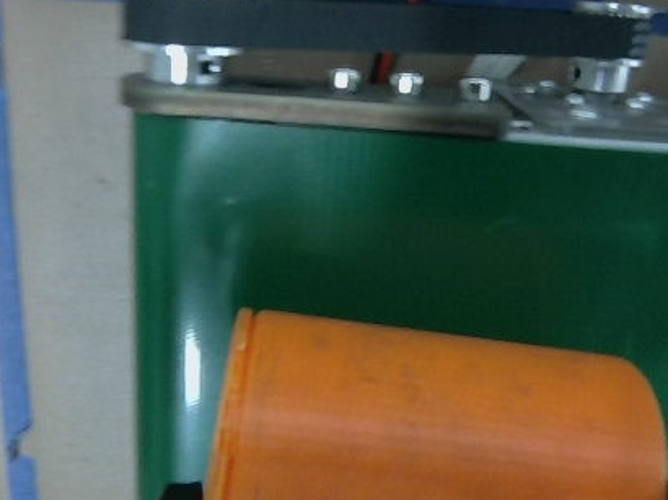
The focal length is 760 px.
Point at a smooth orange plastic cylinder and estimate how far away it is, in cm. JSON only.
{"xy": [378, 448], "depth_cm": 14.0}
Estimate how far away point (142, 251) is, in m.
0.168
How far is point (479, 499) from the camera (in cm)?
14.0
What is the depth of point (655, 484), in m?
0.142
